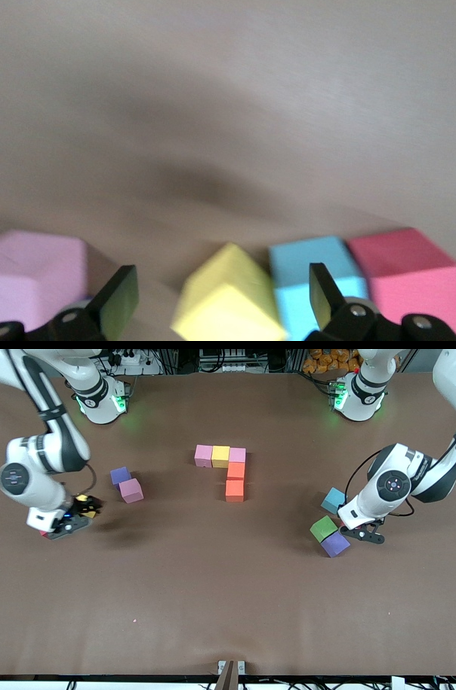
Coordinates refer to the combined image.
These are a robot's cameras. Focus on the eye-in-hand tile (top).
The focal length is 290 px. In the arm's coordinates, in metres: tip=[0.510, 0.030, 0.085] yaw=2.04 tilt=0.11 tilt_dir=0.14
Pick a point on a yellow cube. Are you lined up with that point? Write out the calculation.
Yellow cube: at (228, 300)
Spot straight below the gripper: (233, 207)
Gap right in the picture ≈ -0.002 m
Gap up in the picture ≈ -0.048 m
Picture right, in the arm's axes = (cos(yaw), sin(yaw)) = (cos(2.04), sin(2.04)) = (-0.452, 0.892)
Picture up, in the arm's axes = (-sin(yaw), cos(yaw)) = (-0.892, -0.452)
Move = gap right × picture right + gap up × picture up = -0.002 × (-0.452, 0.892) + (-0.048) × (-0.892, -0.452) = (0.044, 0.020) m
New position = tip + move = (0.510, 0.030) + (0.044, 0.020) = (0.554, 0.050) m
Distance to move = √(0.044² + 0.020²) = 0.048 m
Lined up (within 0.02 m)? 0.048 ≥ 0.02, so no
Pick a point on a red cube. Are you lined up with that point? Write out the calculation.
Red cube: at (407, 277)
Spot straight below the gripper: (233, 207)
Gap right in the picture ≈ 0.124 m
Gap up in the picture ≈ -0.030 m
Picture right, in the arm's axes = (cos(yaw), sin(yaw)) = (cos(2.04), sin(2.04)) = (-0.452, 0.892)
Picture up, in the arm's axes = (-sin(yaw), cos(yaw)) = (-0.892, -0.452)
Move = gap right × picture right + gap up × picture up = 0.124 × (-0.452, 0.892) + (-0.030) × (-0.892, -0.452) = (-0.029, 0.124) m
New position = tip + move = (0.510, 0.030) + (-0.029, 0.124) = (0.481, 0.154) m
Distance to move = √((-0.029)² + 0.124²) = 0.127 m
Lined up (within 0.02 m)? 0.127 ≥ 0.02, so no
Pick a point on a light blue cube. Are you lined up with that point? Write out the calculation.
Light blue cube: at (304, 255)
Spot straight below the gripper: (233, 207)
Gap right in the picture ≈ 0.058 m
Gap up in the picture ≈ -0.034 m
Picture right, in the arm's axes = (cos(yaw), sin(yaw)) = (cos(2.04), sin(2.04)) = (-0.452, 0.892)
Picture up, in the arm's axes = (-sin(yaw), cos(yaw)) = (-0.892, -0.452)
Move = gap right × picture right + gap up × picture up = 0.058 × (-0.452, 0.892) + (-0.034) × (-0.892, -0.452) = (0.004, 0.067) m
New position = tip + move = (0.510, 0.030) + (0.004, 0.067) = (0.514, 0.097) m
Distance to move = √(0.004² + 0.067²) = 0.067 m
Lined up (within 0.02 m)? 0.067 ≥ 0.02, so no
